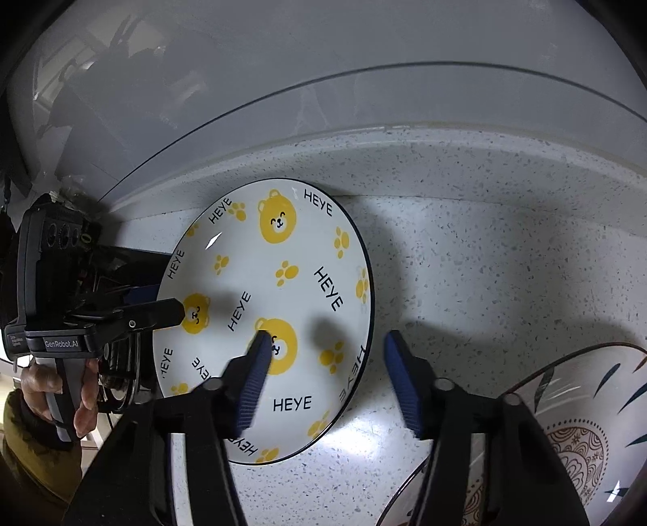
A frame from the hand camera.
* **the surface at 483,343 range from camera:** 12 cm
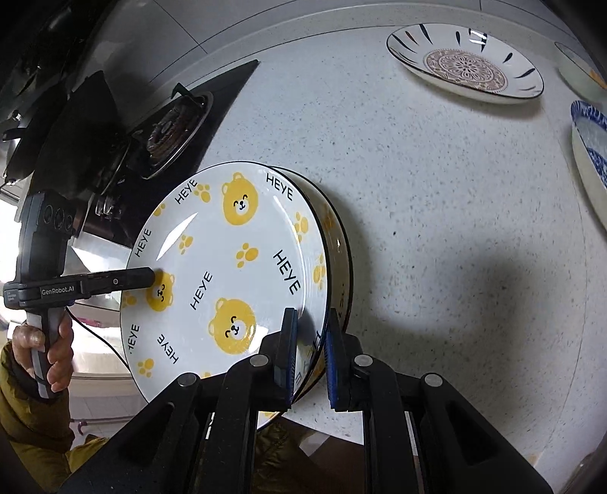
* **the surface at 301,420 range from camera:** 14 cm
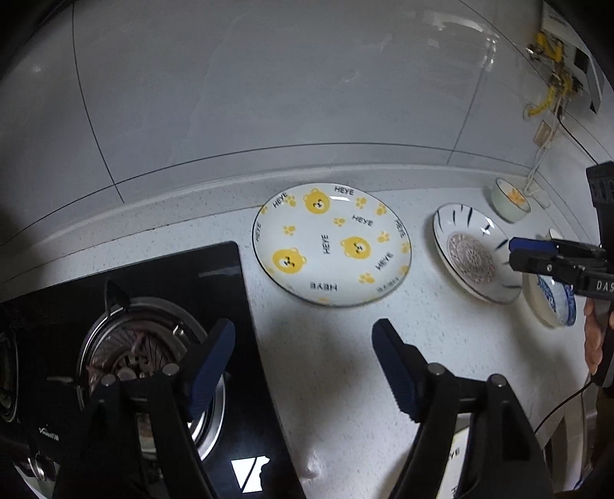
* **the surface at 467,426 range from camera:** 17 cm
